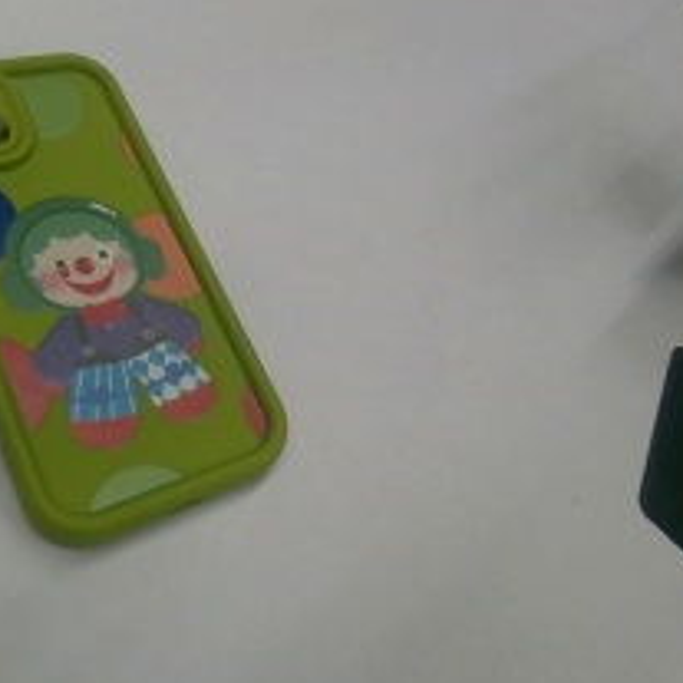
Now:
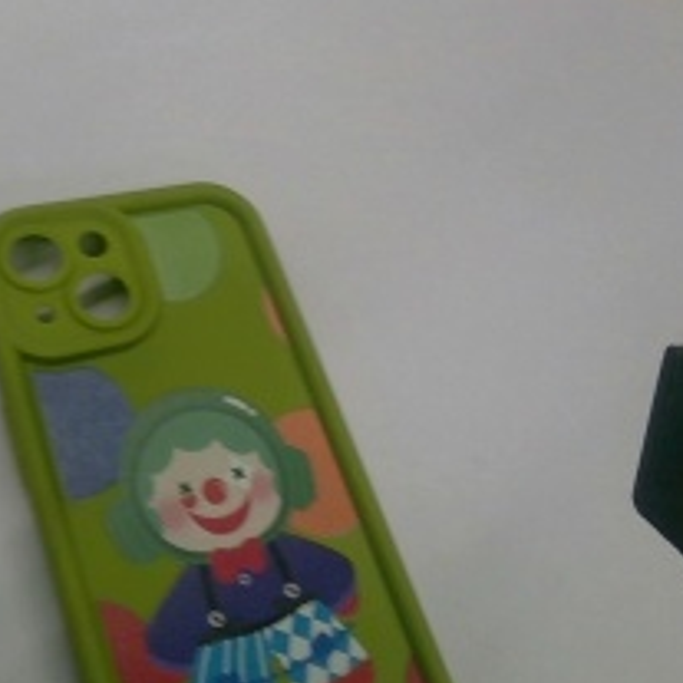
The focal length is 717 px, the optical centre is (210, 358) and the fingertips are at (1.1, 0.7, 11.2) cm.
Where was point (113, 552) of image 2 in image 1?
[4, 304]
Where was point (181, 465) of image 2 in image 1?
[57, 247]
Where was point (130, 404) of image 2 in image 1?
[14, 205]
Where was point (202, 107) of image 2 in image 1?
[67, 6]
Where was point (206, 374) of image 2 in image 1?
[75, 187]
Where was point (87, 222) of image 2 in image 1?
out of view
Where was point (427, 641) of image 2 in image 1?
[258, 370]
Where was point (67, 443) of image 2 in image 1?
out of view
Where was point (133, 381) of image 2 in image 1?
[16, 189]
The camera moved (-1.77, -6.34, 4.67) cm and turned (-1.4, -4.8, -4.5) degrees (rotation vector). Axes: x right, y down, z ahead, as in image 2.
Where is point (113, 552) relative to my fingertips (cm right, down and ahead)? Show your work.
Same point in image 1: (4, 304)
Lens distortion: small
Without the rotation = (4, 304) rotated by (1.4, 4.8, 4.5) degrees = (73, 274)
Disparity in y = 274 - 552 = -278 px
Pixels from centre = 274 - 358 = -84 px
Depth = (focal length × move down - pixels from centre × move ahead) / disparity = (717 × (-6.34) - (-84) × 4.67) / (-278) = (-4545.78 - (-392.28)) / (-278) = -4153.5 / (-278) = 14.9 cm
Right of the camera = (x - centre x) × depth / focal length = (113 - 210) × 14.9 / 717 = -2.0 cm
Down from the camera = (y - centre y) × depth / focal length = (552 - 358) × 14.9 / 717 = 4.0 cm
Offset = (right, down, depth) - fingertips = (-2.0, 4.0, 14.9) - (1.1, 0.7, 11.2) = (-3.1, 3.3, 3.7) cm
Between the fingers? no
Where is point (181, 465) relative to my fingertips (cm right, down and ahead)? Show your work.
Same point in image 1: (57, 247)
Lens distortion: small
Without the rotation = (57, 247) rotated by (1.4, 4.8, 4.5) degrees = (128, 221)
Disparity in y = 221 - 465 = -244 px
Pixels from centre = 221 - 358 = -137 px
Depth = (focal length × move down - pixels from centre × move ahead) / disparity = (717 × (-6.34) - (-137) × 4.67) / (-244) = (-4545.78 - (-639.79)) / (-244) = -3905.99 / (-244) = 16.0 cm
Right of the camera = (x - centre x) × depth / focal length = (181 - 210) × 16.0 / 717 = -0.6 cm
Down from the camera = (y - centre y) × depth / focal length = (465 - 358) × 16.0 / 717 = 2.4 cm
Offset = (right, down, depth) - fingertips = (-0.6, 2.4, 16.0) - (1.1, 0.7, 11.2) = (-1.7, 1.7, 4.8) cm
Between the fingers? no
